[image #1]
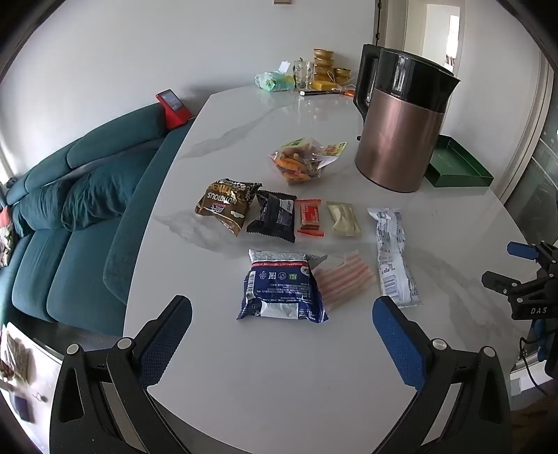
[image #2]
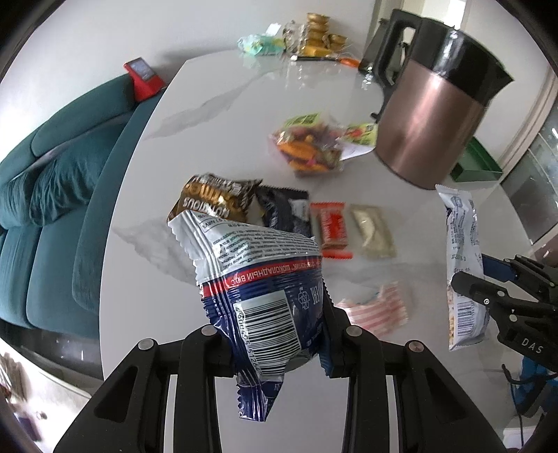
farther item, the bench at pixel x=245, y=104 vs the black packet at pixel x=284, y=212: bench
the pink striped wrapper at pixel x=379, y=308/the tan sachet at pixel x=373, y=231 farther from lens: tan sachet
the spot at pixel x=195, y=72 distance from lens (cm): 45.6
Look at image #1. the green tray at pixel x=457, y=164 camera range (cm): 42.8
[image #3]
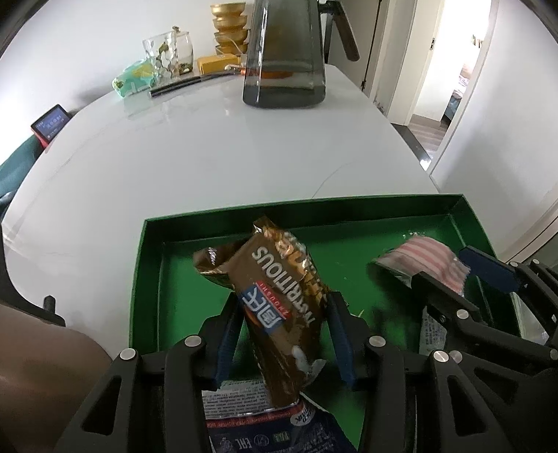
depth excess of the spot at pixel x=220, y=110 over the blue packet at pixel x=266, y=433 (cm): 24.0
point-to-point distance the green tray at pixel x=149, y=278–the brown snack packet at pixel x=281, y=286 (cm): 10.6
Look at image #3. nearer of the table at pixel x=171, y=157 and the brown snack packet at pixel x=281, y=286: brown snack packet
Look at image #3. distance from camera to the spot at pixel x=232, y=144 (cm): 25.6
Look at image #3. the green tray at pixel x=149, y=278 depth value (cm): 14.0
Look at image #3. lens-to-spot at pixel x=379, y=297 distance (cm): 15.1
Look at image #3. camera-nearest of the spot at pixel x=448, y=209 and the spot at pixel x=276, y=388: spot at pixel x=276, y=388
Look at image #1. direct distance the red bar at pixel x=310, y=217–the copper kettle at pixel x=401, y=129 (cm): 20.2
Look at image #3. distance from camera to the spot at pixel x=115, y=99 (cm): 42.6
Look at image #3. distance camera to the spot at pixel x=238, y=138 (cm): 26.4
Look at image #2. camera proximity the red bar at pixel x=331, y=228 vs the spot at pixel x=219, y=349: spot at pixel x=219, y=349
